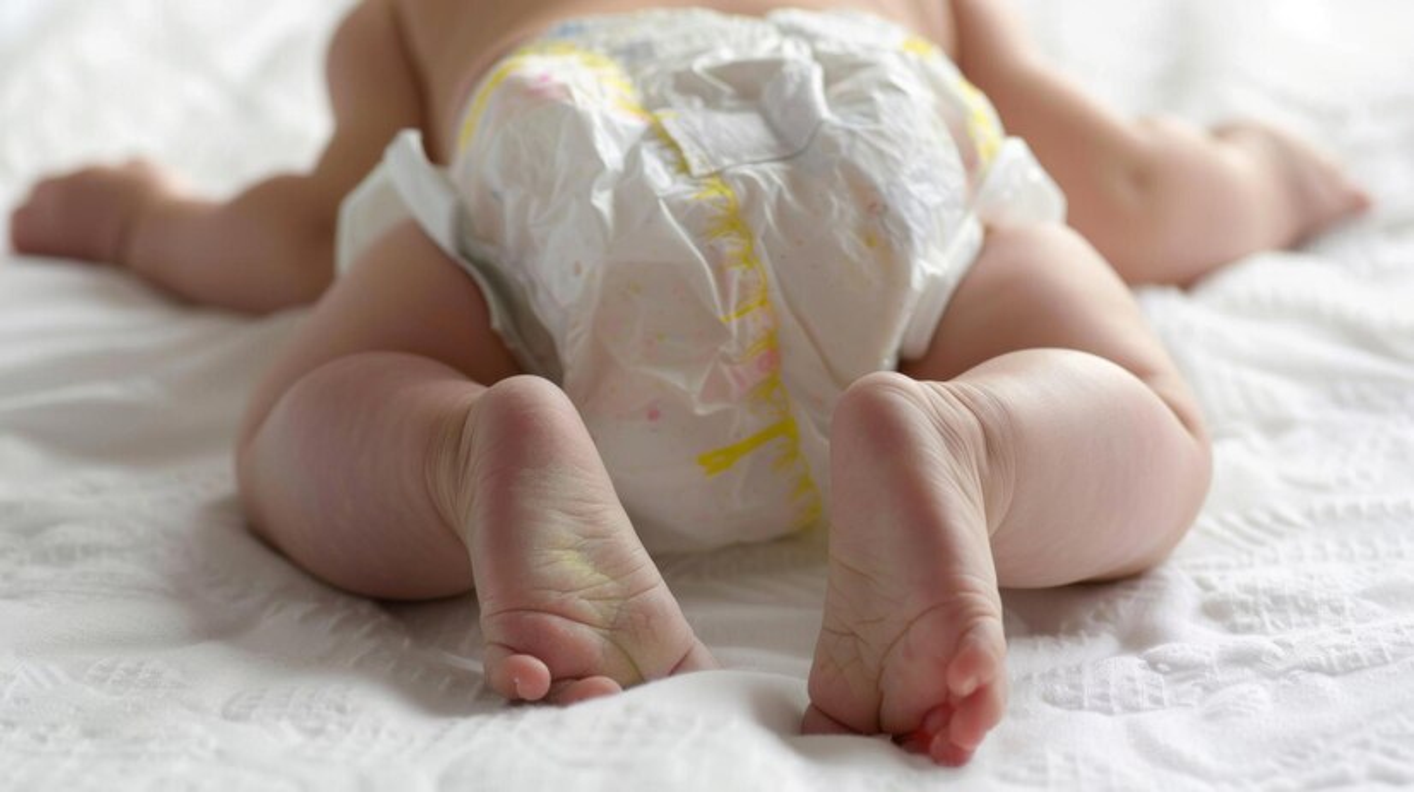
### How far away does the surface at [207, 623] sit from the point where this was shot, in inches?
28.8 in

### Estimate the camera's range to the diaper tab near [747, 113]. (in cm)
78.8 cm

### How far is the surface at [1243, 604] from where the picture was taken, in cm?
72.6 cm

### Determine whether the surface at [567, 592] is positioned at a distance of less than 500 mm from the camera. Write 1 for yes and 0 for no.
0

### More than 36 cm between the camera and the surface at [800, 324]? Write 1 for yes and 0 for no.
1

